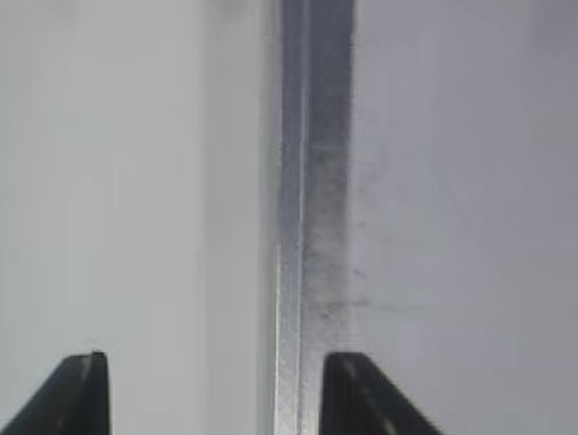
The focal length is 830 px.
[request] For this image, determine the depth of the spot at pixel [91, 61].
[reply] Close to 19.0cm.
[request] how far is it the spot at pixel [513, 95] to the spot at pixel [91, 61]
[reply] Around 9.9cm.
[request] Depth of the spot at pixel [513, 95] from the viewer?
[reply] About 20.1cm.
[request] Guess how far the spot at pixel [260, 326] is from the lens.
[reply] About 20.8cm.
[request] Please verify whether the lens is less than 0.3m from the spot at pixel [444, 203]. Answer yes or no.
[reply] Yes.
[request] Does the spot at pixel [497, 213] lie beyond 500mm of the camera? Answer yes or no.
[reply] No.
